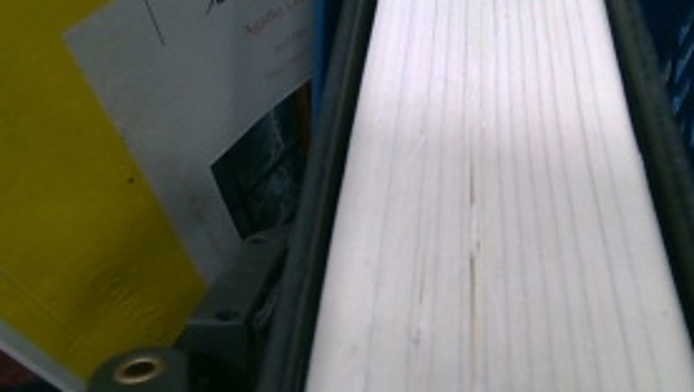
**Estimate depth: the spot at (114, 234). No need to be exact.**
From where the picture was taken, the spot at (114, 234) is about 12 cm away.

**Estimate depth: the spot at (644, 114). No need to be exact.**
From where the picture was taken, the spot at (644, 114) is about 8 cm away.

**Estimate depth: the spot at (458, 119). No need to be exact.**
From where the picture was taken, the spot at (458, 119) is about 8 cm away.

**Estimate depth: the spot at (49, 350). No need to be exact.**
From where the picture was taken, the spot at (49, 350) is about 12 cm away.

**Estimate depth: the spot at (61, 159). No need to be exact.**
From where the picture was taken, the spot at (61, 159) is about 10 cm away.

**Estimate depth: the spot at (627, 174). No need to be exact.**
From where the picture was taken, the spot at (627, 174) is about 7 cm away.

